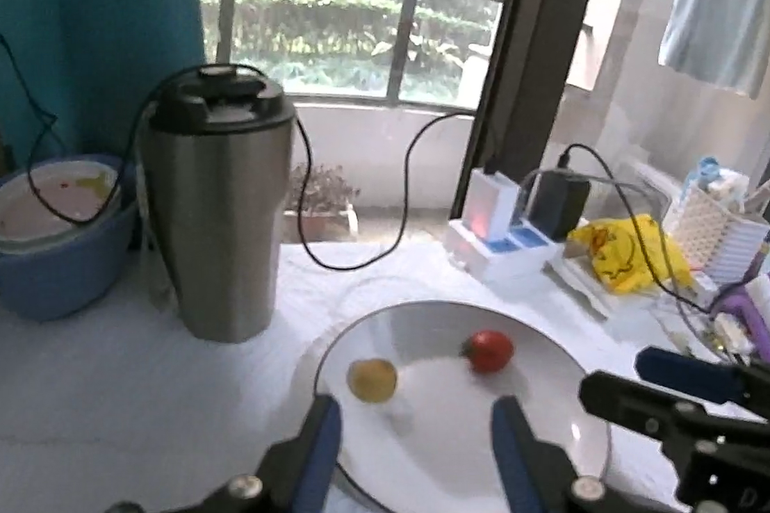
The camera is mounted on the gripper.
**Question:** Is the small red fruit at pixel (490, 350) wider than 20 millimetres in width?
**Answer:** yep

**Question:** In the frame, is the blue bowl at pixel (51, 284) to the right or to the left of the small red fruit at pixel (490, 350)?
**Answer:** left

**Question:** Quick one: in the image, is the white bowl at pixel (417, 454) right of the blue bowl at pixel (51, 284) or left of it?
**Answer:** right

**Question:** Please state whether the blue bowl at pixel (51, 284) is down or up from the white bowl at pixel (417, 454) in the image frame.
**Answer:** up

